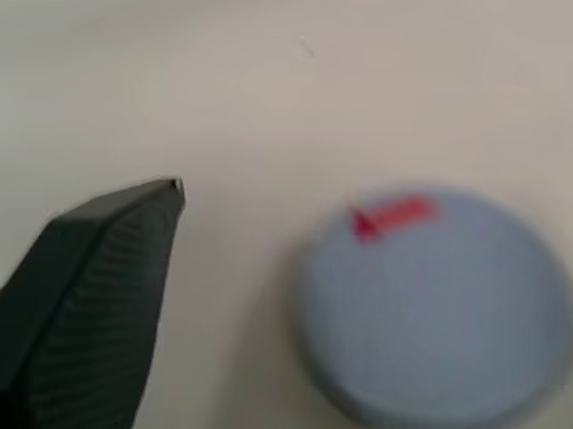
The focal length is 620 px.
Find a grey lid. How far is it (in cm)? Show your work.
Location: (437, 309)
Edge pixels: (300, 342), (570, 283)
Size in the image = √((570 - 300)² + (342 - 283)²) = 276 px
Physical size ≈ 4.9 cm
Distance = focal length × physical size / size in the image = 620 × 4.9 / 276 = 11.0 cm
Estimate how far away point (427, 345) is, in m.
0.10
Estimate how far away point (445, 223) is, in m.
0.11
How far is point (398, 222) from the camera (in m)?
0.11
